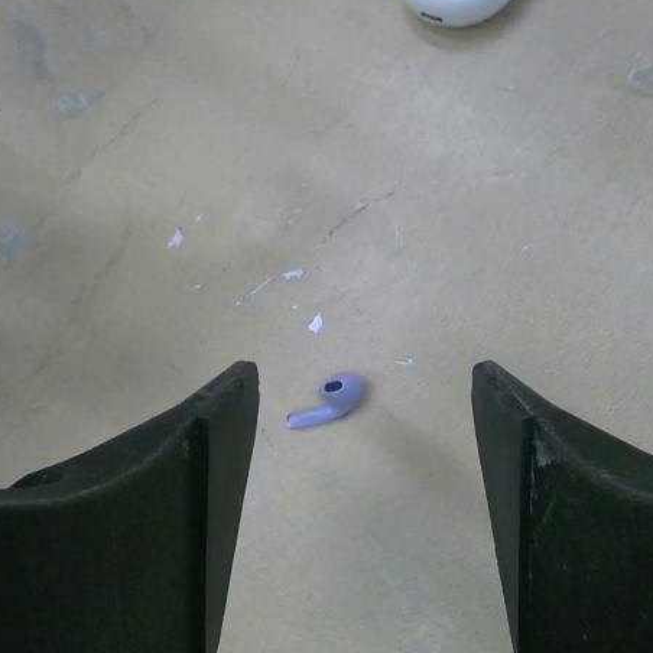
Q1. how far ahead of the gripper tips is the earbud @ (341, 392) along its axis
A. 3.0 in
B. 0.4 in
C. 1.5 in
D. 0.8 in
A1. D.

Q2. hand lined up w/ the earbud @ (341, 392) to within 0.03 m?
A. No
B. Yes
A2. A.

